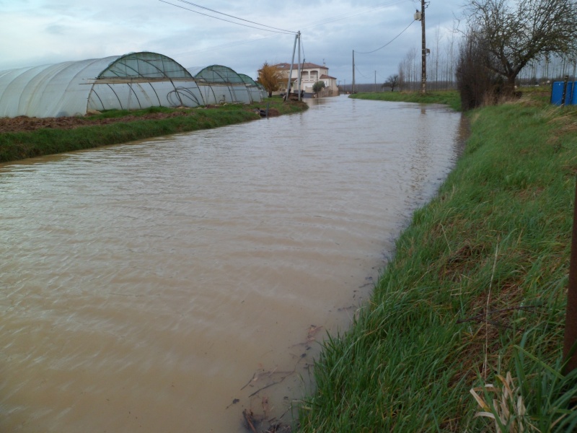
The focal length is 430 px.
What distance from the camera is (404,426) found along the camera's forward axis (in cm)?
180

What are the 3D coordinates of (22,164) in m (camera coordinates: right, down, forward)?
(-6.79, -1.32, 10.90)

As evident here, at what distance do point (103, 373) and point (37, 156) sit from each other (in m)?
11.7

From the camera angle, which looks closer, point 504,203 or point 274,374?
point 274,374

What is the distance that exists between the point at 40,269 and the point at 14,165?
8.37 metres

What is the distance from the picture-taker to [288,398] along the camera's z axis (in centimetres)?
236

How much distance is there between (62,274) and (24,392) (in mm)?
1636

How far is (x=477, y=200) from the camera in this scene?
473 centimetres

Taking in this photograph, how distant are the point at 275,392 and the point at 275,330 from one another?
0.60m

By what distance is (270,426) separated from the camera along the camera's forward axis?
2.16 metres

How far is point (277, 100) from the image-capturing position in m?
39.0

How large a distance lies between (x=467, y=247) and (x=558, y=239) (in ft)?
2.06

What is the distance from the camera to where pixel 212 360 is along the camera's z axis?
2695 mm

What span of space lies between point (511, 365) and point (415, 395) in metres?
0.45

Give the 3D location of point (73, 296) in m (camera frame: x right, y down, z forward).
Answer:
(-1.78, 0.67, 3.53)

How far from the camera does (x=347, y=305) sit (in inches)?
130

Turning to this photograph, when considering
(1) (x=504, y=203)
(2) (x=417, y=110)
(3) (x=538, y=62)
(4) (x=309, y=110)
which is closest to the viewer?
(1) (x=504, y=203)

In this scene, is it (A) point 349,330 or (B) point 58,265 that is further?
(B) point 58,265

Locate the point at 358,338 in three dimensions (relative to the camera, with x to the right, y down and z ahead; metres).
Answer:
(0.40, 0.70, 2.43)

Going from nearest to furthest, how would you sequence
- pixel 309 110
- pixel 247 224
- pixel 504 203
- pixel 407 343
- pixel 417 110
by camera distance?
pixel 407 343
pixel 504 203
pixel 247 224
pixel 417 110
pixel 309 110

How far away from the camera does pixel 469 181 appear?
5465mm

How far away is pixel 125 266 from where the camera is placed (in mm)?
4059
